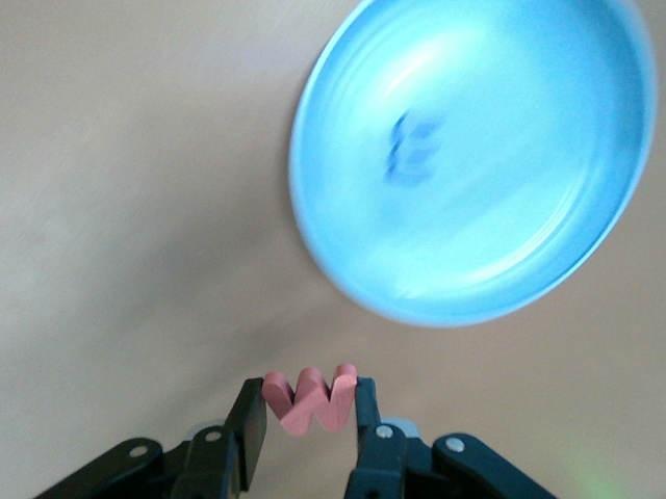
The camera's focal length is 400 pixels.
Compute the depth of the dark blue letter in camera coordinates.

About 0.224 m

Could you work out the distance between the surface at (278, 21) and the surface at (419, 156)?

About 0.101 m

